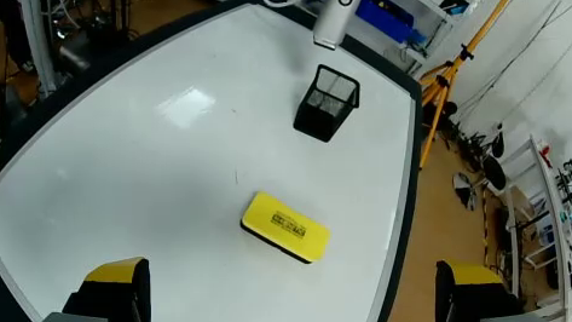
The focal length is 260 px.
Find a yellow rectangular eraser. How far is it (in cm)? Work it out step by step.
Position in the image: (269, 219)
Edge pixels: (248, 207), (323, 250)
Size in the image = √((323 − 248)² + (250 − 207)²) = 86 px
Actual size ≈ 10.9 cm
Distance from the camera = focal length × actual size / size in the image = 260 × 10.9 / 86 = 33.0 cm
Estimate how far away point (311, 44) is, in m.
0.65
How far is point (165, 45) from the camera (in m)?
0.45
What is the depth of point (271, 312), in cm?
26.0
